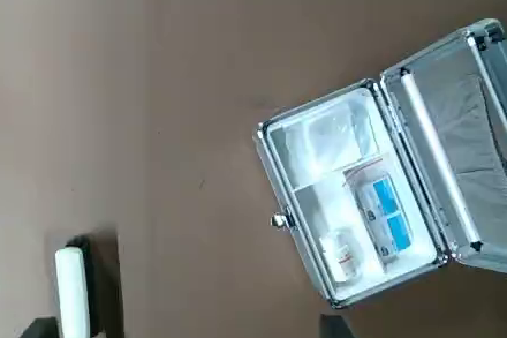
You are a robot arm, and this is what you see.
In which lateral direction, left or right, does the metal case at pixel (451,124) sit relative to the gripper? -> Right.
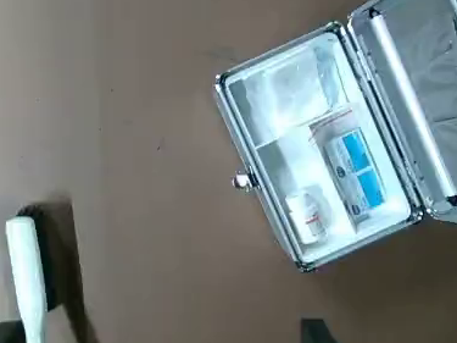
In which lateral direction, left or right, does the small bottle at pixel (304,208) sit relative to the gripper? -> Right.
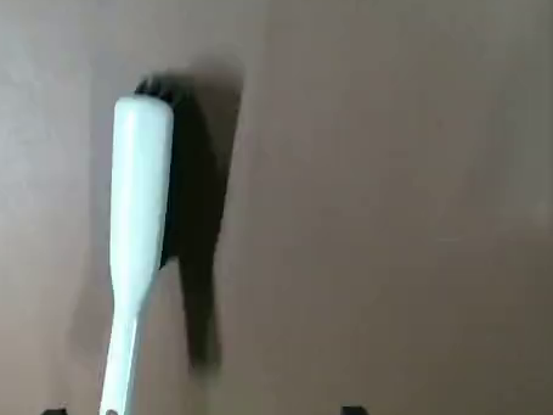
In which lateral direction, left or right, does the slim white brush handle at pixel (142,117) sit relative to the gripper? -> Left.
